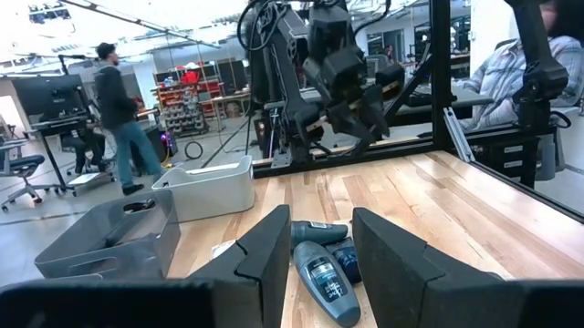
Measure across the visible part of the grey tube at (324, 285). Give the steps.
Physical span ≈ 3.8 cm
Endpoints: (311, 294), (344, 273)
Span in the image = √((344 − 311)² + (294 − 273)²) = 39 px
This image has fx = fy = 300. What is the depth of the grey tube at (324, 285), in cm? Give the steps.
Distance = focal length × physical span ÷ span in the image = 300 × 3.8 ÷ 39 = 29.2 cm
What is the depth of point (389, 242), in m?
0.08
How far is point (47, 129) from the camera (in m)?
3.36
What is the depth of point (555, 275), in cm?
25.3
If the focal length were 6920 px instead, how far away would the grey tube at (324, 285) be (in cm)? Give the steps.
Distance = focal length × physical span ÷ span in the image = 6920 × 3.8 ÷ 39 = 674.3 cm
